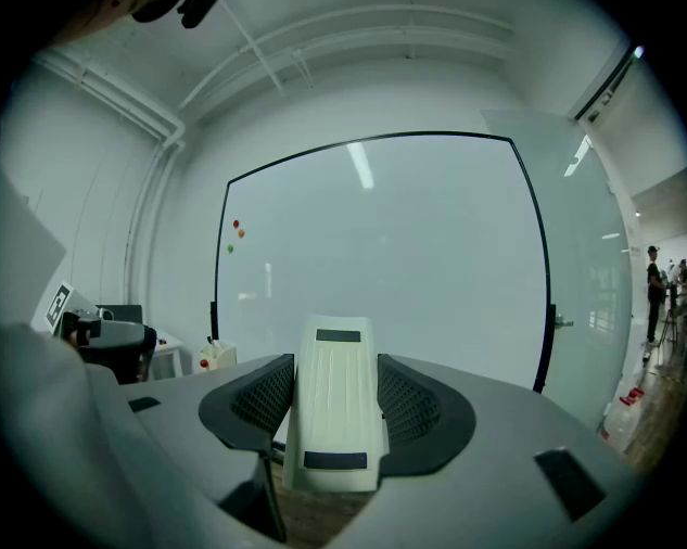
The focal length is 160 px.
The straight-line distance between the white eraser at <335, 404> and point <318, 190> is 55.1cm.
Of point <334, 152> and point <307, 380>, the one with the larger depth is point <334, 152>.
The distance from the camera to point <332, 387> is 9.5cm.
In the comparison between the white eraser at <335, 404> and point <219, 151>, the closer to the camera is the white eraser at <335, 404>.
